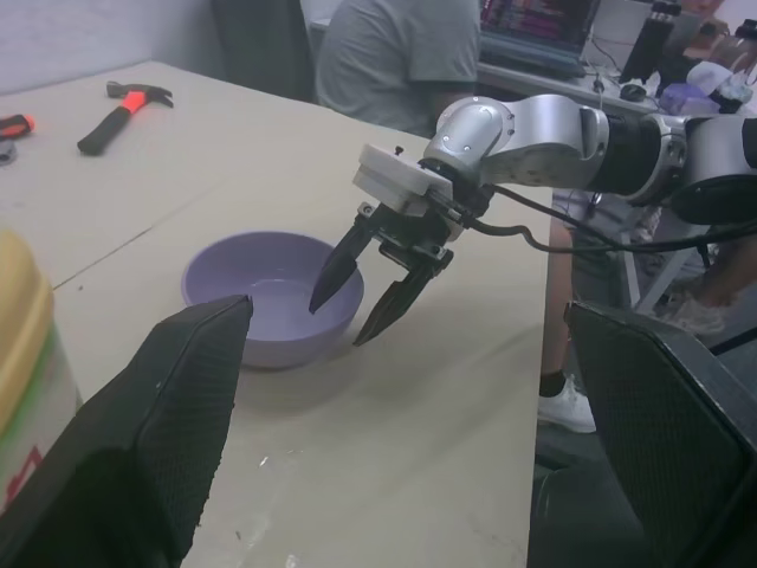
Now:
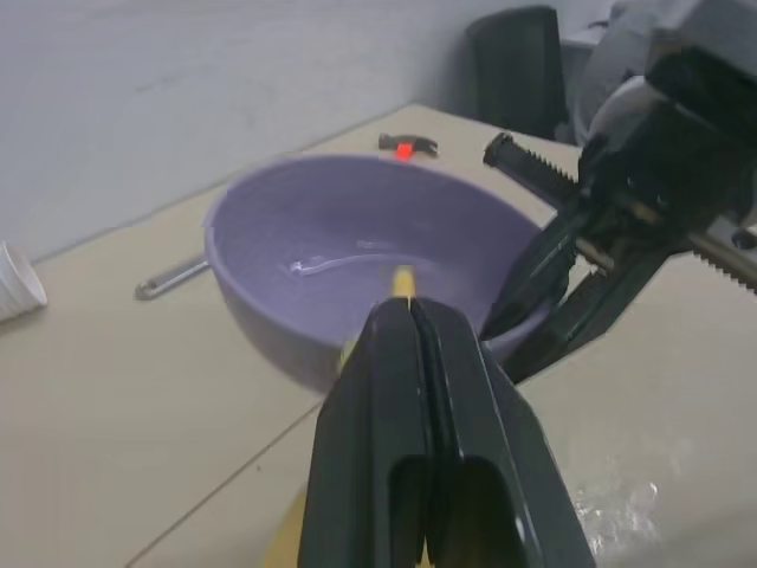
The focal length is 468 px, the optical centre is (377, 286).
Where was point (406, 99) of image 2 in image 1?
[146, 56]
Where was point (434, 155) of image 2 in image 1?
[170, 105]
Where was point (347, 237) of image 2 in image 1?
out of view
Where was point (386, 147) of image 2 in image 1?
[116, 95]
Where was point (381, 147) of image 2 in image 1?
[110, 95]
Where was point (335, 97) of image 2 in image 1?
[46, 34]
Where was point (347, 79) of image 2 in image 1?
[60, 16]
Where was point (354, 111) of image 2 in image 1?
[76, 56]
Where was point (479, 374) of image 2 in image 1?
on the gripper
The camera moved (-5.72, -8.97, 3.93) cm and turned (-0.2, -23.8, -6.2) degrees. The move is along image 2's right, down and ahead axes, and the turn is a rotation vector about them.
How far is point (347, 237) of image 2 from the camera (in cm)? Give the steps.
Match in image 1: out of view, so can't triangulate
Depth by eye ≈ 22.3 cm
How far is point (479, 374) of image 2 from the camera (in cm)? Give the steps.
Match in image 1: it moves with the camera, so can't triangulate
Depth by eye ≈ 6.6 cm
